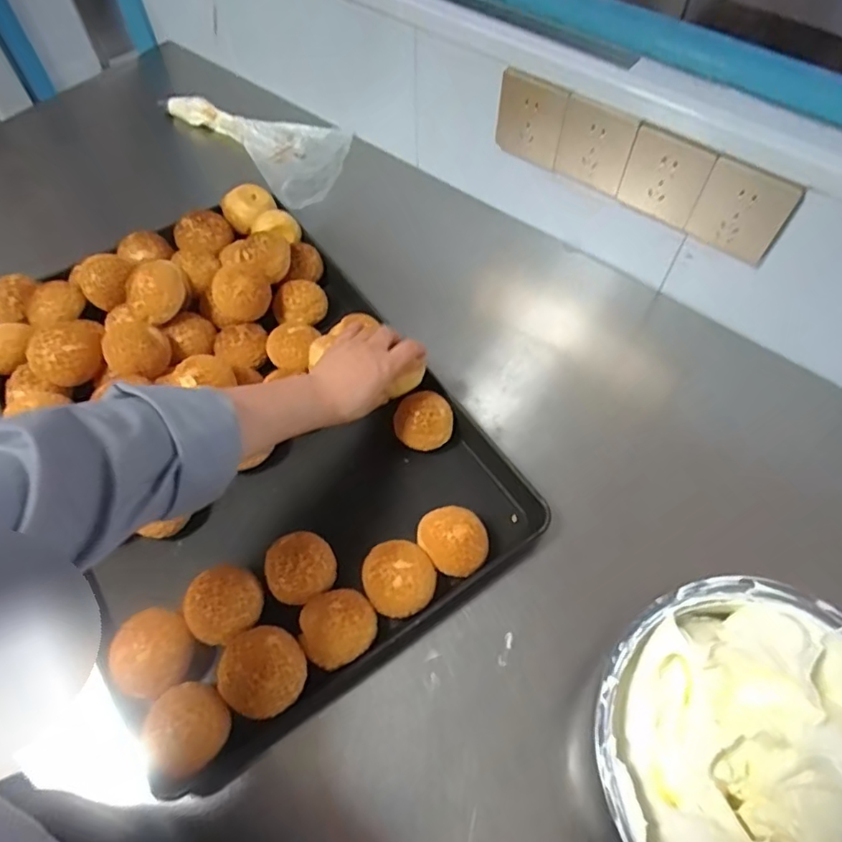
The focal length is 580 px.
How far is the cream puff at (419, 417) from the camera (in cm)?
61.7
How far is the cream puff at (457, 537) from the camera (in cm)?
54.5
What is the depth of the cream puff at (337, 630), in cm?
50.1
